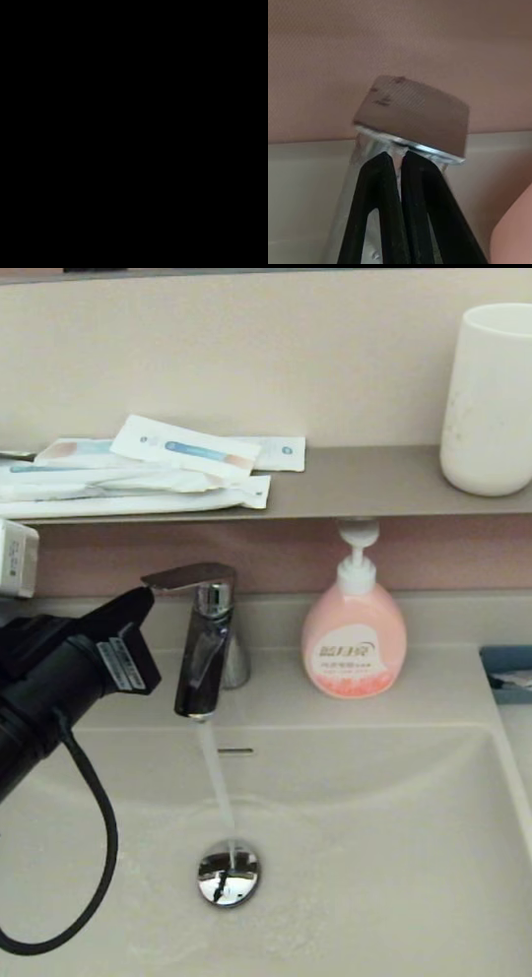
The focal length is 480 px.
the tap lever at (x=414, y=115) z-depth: 18.5 centimeters
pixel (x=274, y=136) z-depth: 27.3 centimeters
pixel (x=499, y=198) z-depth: 34.6 centimeters
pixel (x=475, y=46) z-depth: 27.9 centimeters
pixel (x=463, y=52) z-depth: 28.0 centimeters
